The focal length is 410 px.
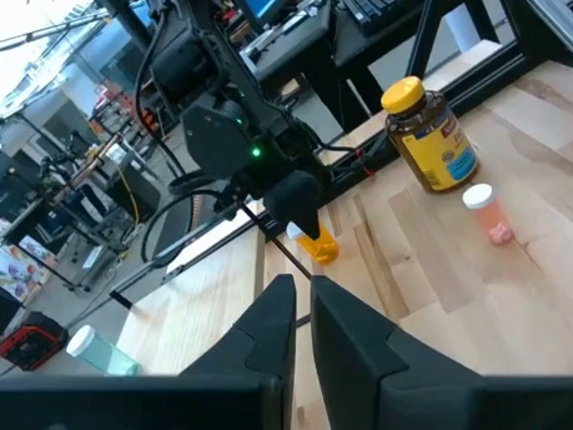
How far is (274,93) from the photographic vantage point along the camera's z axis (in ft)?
3.234

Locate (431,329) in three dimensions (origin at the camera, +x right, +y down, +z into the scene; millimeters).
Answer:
(133, 105, 377)

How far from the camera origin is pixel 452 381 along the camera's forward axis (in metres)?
0.055

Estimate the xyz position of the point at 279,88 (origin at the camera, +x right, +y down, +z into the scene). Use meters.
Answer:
(-0.020, -0.307, 0.986)

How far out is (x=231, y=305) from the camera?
340mm

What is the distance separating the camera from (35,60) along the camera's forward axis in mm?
4252

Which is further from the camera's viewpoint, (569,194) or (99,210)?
(99,210)

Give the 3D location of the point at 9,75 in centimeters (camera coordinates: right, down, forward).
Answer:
(-297.5, -149.3, 417.1)

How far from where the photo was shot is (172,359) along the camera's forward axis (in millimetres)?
336

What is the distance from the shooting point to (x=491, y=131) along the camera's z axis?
1.718 feet

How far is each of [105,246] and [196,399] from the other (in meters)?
4.369

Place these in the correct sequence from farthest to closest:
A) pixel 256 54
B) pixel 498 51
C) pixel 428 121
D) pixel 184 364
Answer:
pixel 256 54, pixel 498 51, pixel 428 121, pixel 184 364

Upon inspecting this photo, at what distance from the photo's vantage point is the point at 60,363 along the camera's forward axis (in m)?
3.050

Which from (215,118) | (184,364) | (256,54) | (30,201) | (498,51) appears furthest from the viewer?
(30,201)

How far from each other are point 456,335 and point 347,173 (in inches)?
12.93

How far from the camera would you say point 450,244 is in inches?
17.17

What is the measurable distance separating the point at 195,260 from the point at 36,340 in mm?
3221

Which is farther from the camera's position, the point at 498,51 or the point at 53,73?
the point at 53,73

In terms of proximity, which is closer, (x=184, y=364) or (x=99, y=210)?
(x=184, y=364)

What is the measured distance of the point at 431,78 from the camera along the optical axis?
2.377 ft

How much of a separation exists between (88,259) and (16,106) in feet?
6.121

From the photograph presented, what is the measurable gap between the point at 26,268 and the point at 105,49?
2612 millimetres

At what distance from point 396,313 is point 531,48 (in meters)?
0.400
